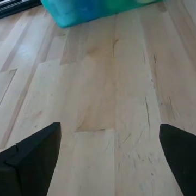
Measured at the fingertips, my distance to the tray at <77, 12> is 11.3 in.
